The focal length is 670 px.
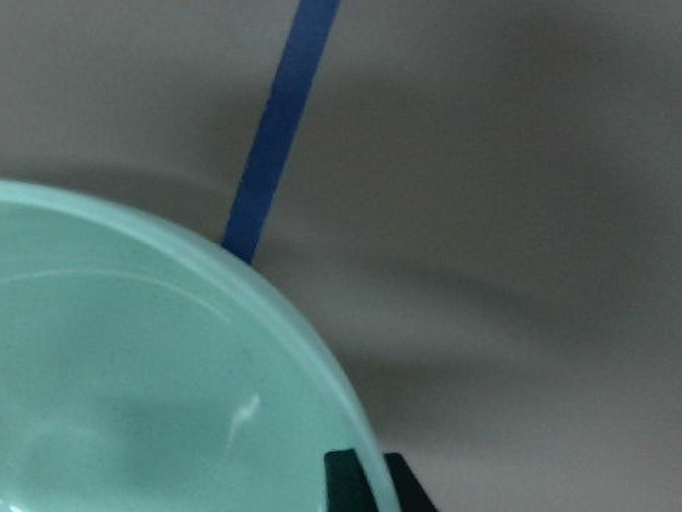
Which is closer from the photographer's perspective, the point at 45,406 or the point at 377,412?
the point at 45,406

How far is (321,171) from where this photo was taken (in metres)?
0.175

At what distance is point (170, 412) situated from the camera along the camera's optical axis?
16.6cm

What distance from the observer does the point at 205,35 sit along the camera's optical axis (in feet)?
0.550

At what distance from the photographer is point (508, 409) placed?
187 mm

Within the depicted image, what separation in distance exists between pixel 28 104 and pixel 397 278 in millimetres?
106

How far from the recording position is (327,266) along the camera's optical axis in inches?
7.02

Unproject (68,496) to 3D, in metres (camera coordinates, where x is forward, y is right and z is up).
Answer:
(0.169, -0.070, -0.062)

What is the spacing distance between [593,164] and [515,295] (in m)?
0.040

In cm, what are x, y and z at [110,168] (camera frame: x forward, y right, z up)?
(17.2, -6.0, 2.3)

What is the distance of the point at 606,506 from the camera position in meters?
0.191

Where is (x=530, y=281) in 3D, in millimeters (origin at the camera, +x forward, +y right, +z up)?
(181, 51, -7)

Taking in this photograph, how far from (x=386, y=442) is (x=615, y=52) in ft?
0.394

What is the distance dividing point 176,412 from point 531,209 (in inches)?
4.16

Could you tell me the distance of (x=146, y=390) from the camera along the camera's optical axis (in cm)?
16.5

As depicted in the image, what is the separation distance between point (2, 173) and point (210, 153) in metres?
0.055

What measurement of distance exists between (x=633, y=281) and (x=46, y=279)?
0.495ft

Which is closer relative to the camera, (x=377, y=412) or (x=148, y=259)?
(x=148, y=259)

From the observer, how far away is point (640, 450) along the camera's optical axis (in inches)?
7.46

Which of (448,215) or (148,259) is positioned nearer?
(148,259)

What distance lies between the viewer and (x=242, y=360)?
0.534ft
